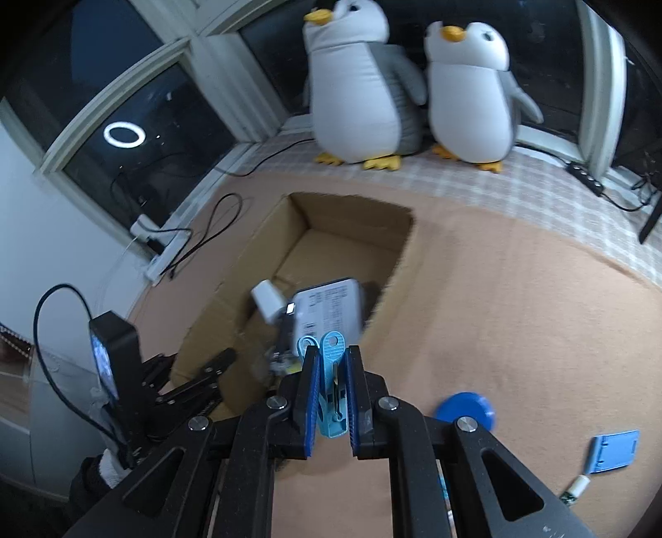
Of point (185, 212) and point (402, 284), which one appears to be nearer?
point (402, 284)

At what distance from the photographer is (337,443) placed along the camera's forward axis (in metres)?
0.20

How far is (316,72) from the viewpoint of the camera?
271 millimetres

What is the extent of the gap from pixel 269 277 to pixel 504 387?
282 mm

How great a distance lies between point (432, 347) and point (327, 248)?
0.541ft

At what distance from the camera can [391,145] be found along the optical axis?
321mm

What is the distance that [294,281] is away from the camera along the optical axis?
0.969 ft

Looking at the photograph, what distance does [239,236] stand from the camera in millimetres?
394

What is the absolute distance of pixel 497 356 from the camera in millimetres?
182

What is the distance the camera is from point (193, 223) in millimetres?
496

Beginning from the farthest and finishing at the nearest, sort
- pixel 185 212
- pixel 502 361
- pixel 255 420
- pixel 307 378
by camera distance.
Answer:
1. pixel 185 212
2. pixel 502 361
3. pixel 307 378
4. pixel 255 420

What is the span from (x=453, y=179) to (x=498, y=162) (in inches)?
3.13

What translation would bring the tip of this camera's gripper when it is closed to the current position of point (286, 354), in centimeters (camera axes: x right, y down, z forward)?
(-4.4, 2.6, 10.0)

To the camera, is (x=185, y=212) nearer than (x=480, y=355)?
No

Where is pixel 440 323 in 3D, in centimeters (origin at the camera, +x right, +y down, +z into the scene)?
(9.9, 3.4, 21.7)

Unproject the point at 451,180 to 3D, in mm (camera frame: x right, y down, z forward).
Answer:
(158, -142, 292)

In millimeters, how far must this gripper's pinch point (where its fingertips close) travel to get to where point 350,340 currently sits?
82

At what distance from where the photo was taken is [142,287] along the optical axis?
449mm

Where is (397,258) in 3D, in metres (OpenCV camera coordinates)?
(0.068, -0.029, 0.259)

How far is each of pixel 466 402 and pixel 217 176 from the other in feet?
2.15

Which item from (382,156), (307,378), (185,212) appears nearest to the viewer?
(307,378)

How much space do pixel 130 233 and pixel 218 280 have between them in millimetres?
276

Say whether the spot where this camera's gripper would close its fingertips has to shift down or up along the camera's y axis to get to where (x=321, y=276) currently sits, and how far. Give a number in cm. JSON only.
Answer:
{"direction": "up", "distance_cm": 4.9}

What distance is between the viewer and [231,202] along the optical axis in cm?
46.3

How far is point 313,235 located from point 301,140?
0.31 metres

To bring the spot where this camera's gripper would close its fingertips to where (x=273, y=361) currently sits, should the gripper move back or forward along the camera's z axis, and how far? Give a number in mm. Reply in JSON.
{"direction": "forward", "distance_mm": 99}

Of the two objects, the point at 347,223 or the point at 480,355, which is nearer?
the point at 480,355
